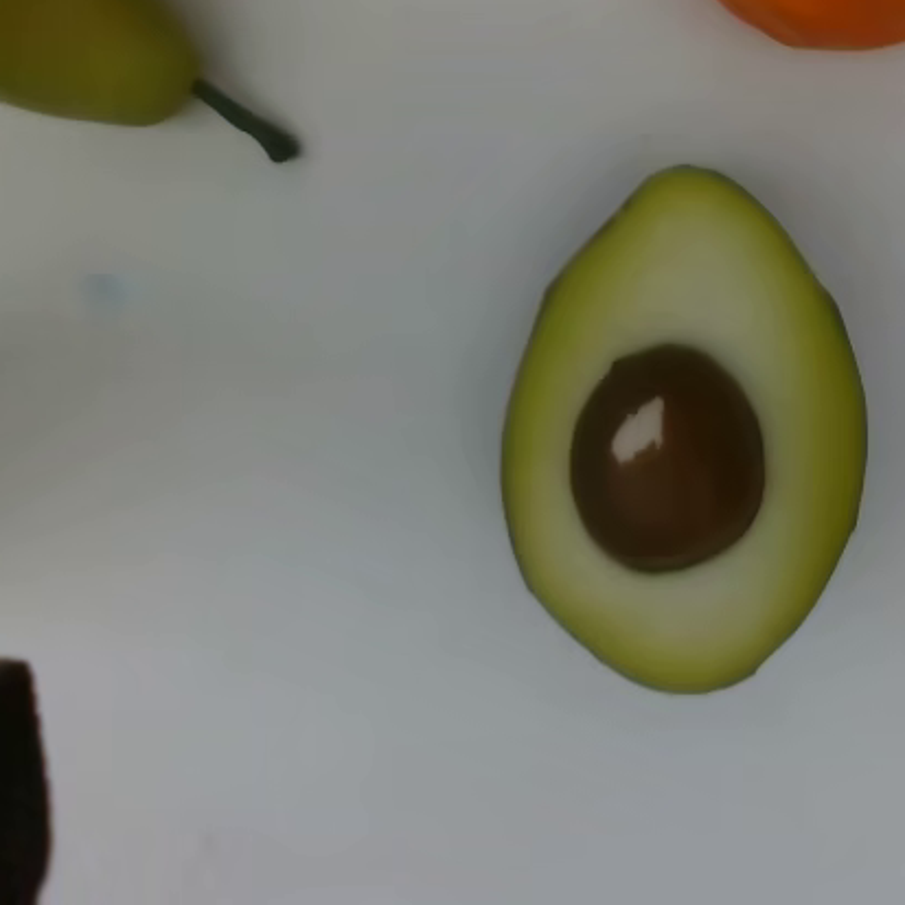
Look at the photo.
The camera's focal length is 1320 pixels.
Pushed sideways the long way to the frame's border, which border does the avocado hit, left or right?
Left
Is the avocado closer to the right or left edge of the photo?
Right
